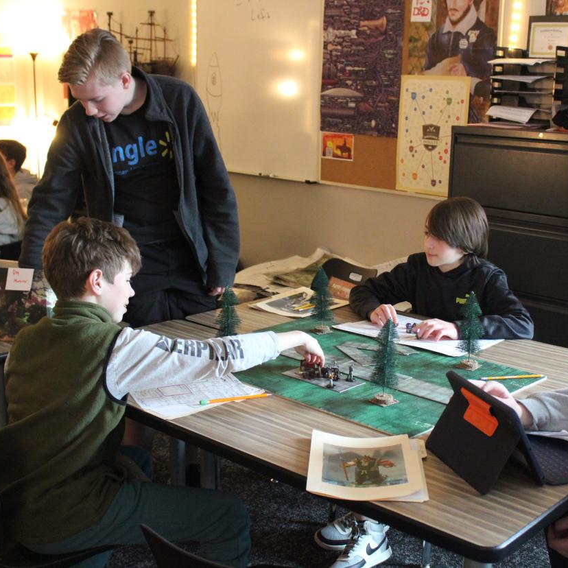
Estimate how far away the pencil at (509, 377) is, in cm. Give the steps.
Edge pixels: (480, 379), (544, 375)
Real span across the view ~ 16.1 cm
Apparent span = sqrt((544 - 480)**2 + (379 - 375)**2) = 64 px
Focal length ~ 810 px
Distance from the camera = focal length * real span / apparent span = 810 * 16.1 / 64 = 203.8 cm
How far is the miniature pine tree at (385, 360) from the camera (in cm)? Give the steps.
Edge pixels: (387, 320), (387, 391)
Real span across the view ~ 17.0 cm
Apparent span = 391 - 320 = 71 px
Distance from the camera = focal length * real span / apparent span = 810 * 17.0 / 71 = 193.9 cm
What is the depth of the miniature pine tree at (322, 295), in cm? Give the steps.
Edge pixels: (320, 267), (323, 322)
Real span across the view ~ 17.1 cm
Apparent span = sqrt((323 - 320)**2 + (322 - 267)**2) = 55 px
Distance from the camera = focal length * real span / apparent span = 810 * 17.1 / 55 = 251.8 cm
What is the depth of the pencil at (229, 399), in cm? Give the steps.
Edge pixels: (199, 403), (267, 395)
Real span across the view ~ 15.8 cm
Apparent span = sqrt((267 - 199)**2 + (403 - 395)**2) = 68 px
Distance from the camera = focal length * real span / apparent span = 810 * 15.8 / 68 = 188.2 cm
